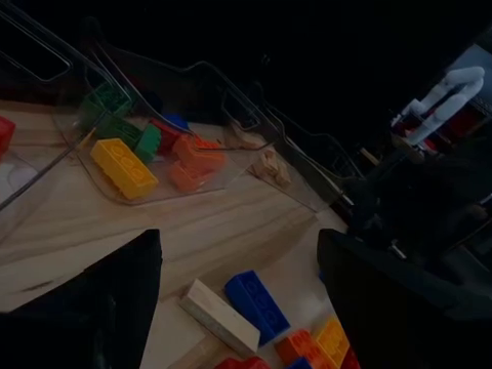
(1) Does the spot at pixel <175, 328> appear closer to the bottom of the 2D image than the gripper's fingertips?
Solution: yes
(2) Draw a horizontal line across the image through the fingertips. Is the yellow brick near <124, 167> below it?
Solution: no
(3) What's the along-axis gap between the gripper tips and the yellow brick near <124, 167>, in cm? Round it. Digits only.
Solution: 23
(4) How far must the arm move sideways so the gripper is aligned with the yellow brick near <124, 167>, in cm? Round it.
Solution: left: 10
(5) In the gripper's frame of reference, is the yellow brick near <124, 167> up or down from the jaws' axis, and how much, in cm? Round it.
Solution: down: 4
